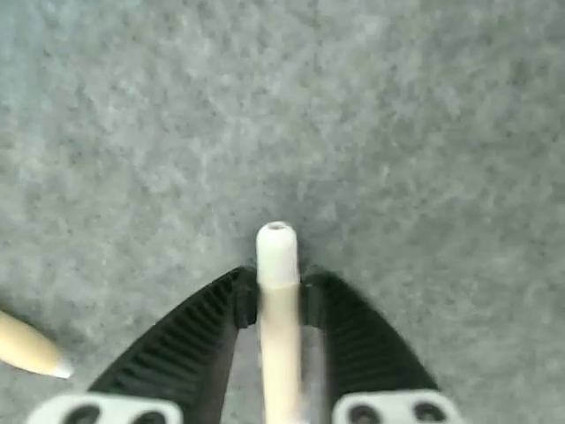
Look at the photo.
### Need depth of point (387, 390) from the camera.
Looks like 0.078 m.

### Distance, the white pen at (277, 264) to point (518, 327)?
Roughly 0.078 m.

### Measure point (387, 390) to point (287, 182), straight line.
Best guess: 0.054 m.

